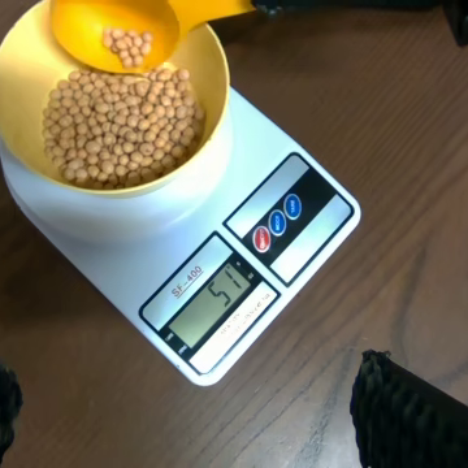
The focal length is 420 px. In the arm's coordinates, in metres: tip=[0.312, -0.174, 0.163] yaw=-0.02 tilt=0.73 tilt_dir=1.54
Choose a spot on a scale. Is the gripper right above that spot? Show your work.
Scale: pixel (290, 207)
Spot straight below the gripper: (184, 365)
Offset right in the picture ≈ 0.065 m
Offset up in the picture ≈ 0.095 m
Picture right, in the arm's axes = (cos(yaw), sin(yaw)) = (cos(-0.02), sin(-0.02)) = (1.000, -0.020)
Picture up, in the arm's axes = (-sin(yaw), cos(yaw)) = (0.020, 1.000)
Move = offset right × picture right + offset up × picture up = 0.065 × (1.000, -0.020) + 0.095 × (0.020, 1.000) = (0.067, 0.094) m
New position = tip + move = (0.312, -0.174) + (0.067, 0.094) = (0.379, -0.080) m
Length of the move = √(0.067² + 0.094²) = 0.115 m
Lined up (within 0.02 m)? 0.115 ≥ 0.02, so no
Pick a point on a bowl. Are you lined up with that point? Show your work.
Bowl: pixel (16, 79)
Spot straight below the gripper: (184, 365)
Offset right in the picture ≈ -0.090 m
Offset up in the picture ≈ 0.145 m
Picture right, in the arm's axes = (cos(yaw), sin(yaw)) = (cos(-0.02), sin(-0.02)) = (1.000, -0.020)
Picture up, in the arm's axes = (-sin(yaw), cos(yaw)) = (0.020, 1.000)
Move = offset right × picture right + offset up × picture up = -0.090 × (1.000, -0.020) + 0.145 × (0.020, 1.000) = (-0.087, 0.147) m
New position = tip + move = (0.312, -0.174) + (-0.087, 0.147) = (0.225, -0.027) m
Length of the move = √((-0.087)² + 0.147²) = 0.171 m
Lined up (within 0.02 m)? 0.171 ≥ 0.02, so no
